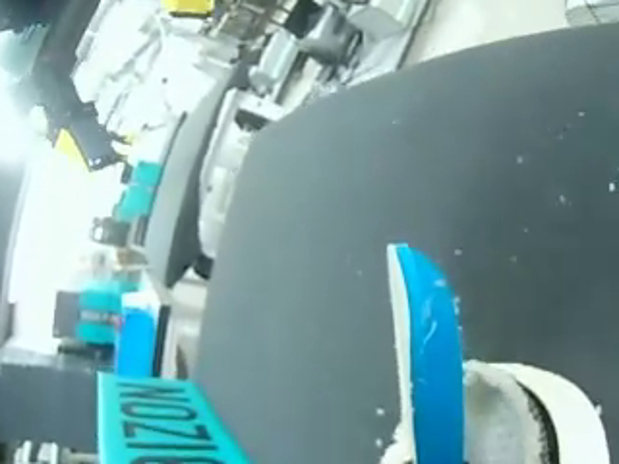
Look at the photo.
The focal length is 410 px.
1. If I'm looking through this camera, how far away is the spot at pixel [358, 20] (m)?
~1.79 m.
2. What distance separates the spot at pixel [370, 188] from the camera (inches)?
~12 in.
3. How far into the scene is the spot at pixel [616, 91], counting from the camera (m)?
~0.15 m.
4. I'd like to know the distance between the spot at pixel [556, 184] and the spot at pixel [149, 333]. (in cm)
~135 cm.
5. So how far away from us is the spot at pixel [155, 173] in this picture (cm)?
~272 cm.
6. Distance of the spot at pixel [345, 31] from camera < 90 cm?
No.
